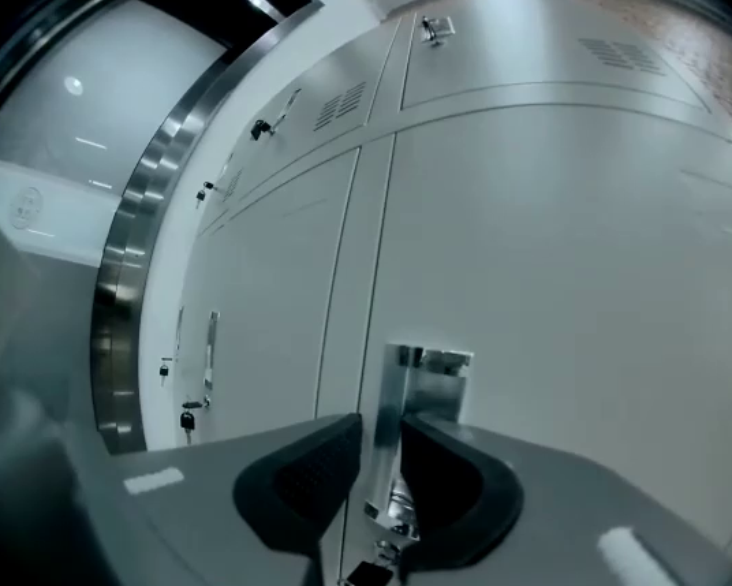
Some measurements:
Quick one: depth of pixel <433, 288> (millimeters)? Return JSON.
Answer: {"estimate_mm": 101}
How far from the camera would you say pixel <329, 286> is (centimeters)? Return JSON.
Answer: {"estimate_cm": 14.2}
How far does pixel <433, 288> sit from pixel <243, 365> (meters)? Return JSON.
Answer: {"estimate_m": 0.201}
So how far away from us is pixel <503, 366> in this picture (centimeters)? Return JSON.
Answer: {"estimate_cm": 7.5}
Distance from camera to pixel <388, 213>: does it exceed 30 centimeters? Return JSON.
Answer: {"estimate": false}
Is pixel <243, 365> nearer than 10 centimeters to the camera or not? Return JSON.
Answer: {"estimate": false}
